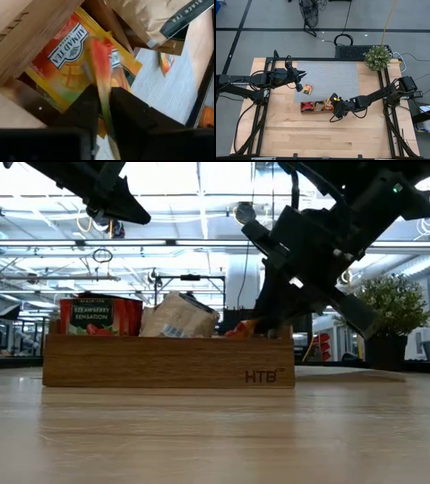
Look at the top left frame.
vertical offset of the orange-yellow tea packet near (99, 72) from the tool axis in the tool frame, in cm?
Up by 1.7 cm.
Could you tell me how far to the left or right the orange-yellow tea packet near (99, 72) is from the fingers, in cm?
Left by 0.4 cm.
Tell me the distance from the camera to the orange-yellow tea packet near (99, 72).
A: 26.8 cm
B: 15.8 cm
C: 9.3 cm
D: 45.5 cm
C
